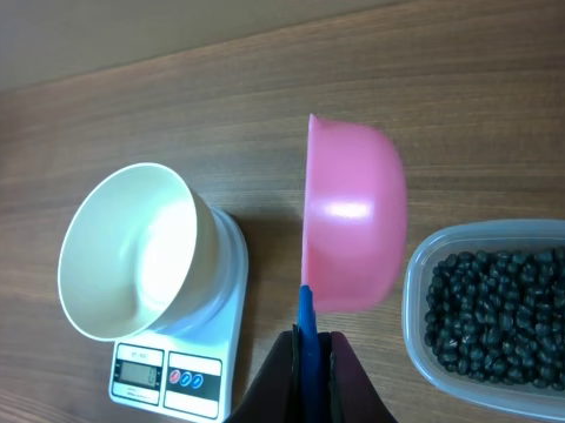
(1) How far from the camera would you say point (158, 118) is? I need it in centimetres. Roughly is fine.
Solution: 56 cm
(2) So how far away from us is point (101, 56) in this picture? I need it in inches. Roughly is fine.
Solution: 25 in
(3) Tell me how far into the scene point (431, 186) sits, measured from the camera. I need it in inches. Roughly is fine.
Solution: 14 in
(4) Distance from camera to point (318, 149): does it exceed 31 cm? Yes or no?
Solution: No
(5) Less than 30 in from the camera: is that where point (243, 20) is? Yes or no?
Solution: Yes
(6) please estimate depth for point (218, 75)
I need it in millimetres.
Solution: 536 mm
